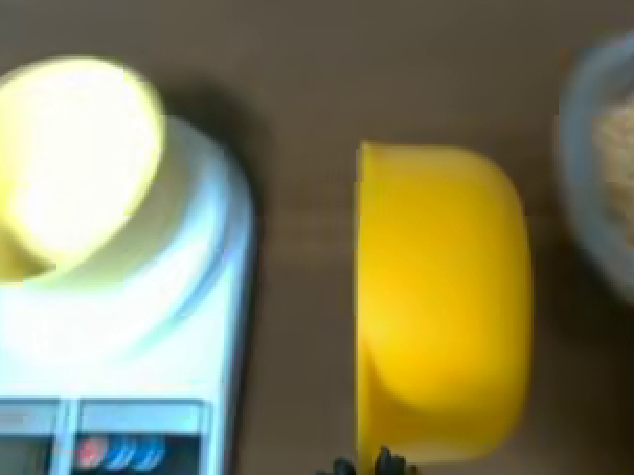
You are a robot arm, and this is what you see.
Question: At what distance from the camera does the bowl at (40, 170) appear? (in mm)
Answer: Estimated at 342 mm.

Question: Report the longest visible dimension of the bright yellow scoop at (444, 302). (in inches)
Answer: Somewhere around 2.2 in.

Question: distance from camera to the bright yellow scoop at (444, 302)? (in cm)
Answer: About 10.7 cm.

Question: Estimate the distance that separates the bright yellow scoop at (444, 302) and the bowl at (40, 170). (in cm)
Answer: Somewhere around 29.8 cm.

